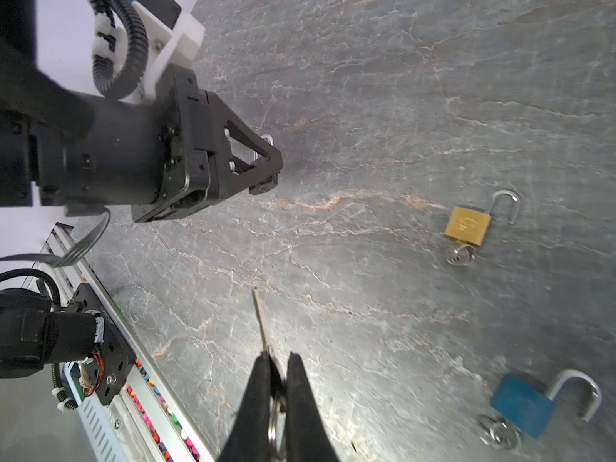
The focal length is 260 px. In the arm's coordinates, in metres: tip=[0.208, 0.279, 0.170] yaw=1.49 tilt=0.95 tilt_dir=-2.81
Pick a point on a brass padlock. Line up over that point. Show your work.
Brass padlock: at (467, 226)
Going straight down, the gripper lands at: (362, 346)
Offset right in the picture ≈ 0.094 m
Offset up in the picture ≈ 0.083 m
Picture right, in the arm's axes = (cos(yaw), sin(yaw)) = (cos(1.49), sin(1.49)) = (0.081, 0.997)
Picture up, in the arm's axes = (-sin(yaw), cos(yaw)) = (-0.997, 0.081)
Move = offset right × picture right + offset up × picture up = 0.094 × (0.081, 0.997) + 0.083 × (-0.997, 0.081) = (-0.075, 0.100) m
Goal = tip + move = (0.208, 0.279) + (-0.075, 0.100) = (0.133, 0.379) m
Distance to move = √((-0.075)² + 0.100²) = 0.125 m
Lined up to begin with (within 0.02 m)? 0.125 ≥ 0.02, so no
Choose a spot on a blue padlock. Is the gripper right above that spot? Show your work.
Blue padlock: at (524, 406)
Going straight down, the gripper lands at: (362, 346)
Offset right in the picture ≈ 0.098 m
Offset up in the picture ≈ -0.030 m
Picture right, in the arm's axes = (cos(yaw), sin(yaw)) = (cos(1.49), sin(1.49)) = (0.081, 0.997)
Picture up, in the arm's axes = (-sin(yaw), cos(yaw)) = (-0.997, 0.081)
Move = offset right × picture right + offset up × picture up = 0.098 × (0.081, 0.997) + (-0.030) × (-0.997, 0.081) = (0.038, 0.095) m
Goal = tip + move = (0.208, 0.279) + (0.038, 0.095) = (0.246, 0.374) m
Distance to move = √(0.038² + 0.095²) = 0.102 m
Lined up (within 0.02 m)? 0.102 ≥ 0.02, so no
